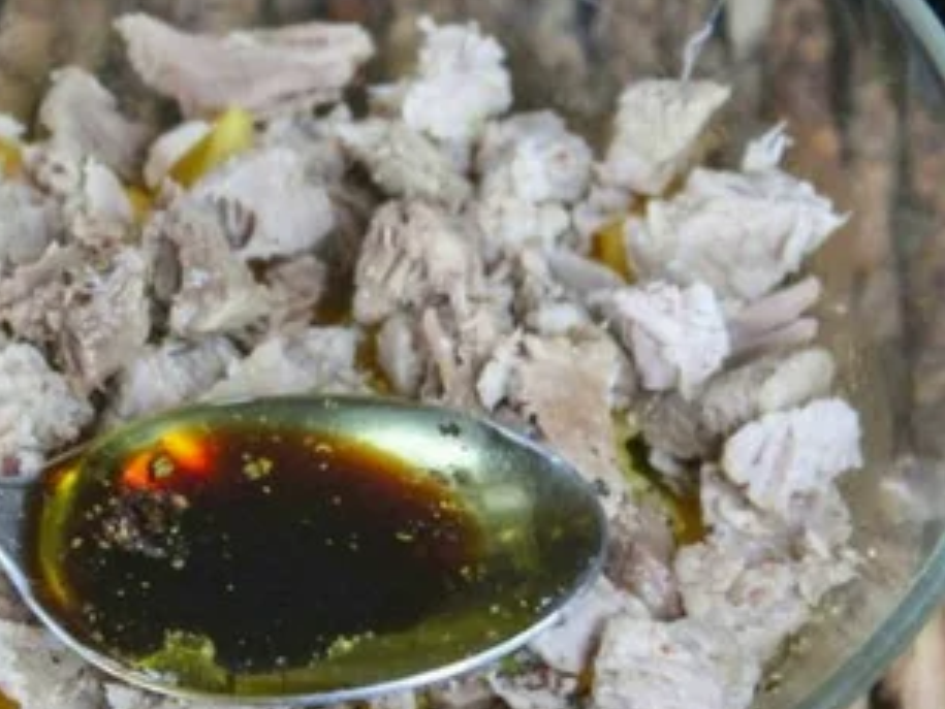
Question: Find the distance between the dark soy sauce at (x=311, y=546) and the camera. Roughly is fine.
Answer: Around 0.45 metres.

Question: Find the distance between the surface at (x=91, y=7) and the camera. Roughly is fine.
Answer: Around 0.52 metres.

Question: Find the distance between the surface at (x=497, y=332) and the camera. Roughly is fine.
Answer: Around 0.47 metres.

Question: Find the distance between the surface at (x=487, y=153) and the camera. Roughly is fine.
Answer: Around 0.50 metres.

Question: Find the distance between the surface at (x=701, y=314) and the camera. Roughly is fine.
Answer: Around 0.48 metres.

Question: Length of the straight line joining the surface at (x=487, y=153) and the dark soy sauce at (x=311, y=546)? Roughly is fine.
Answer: About 0.08 metres apart.

